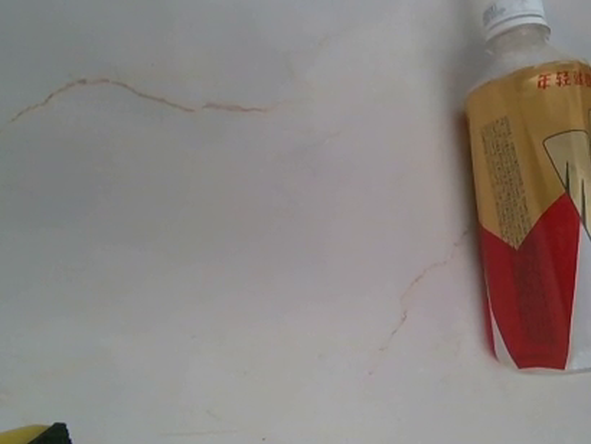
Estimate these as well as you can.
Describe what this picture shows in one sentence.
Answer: A plastic drink bottle with a gold and red label is at the right side of a pale surface marked by thin brownish cracks.
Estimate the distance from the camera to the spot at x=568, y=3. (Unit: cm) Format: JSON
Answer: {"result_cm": 38.9}
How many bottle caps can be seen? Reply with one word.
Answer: One
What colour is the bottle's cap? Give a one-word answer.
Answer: White
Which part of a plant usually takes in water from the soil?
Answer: The roots
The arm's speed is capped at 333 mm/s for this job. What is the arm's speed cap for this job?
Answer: The arm's speed is capped at 333 mm/s.
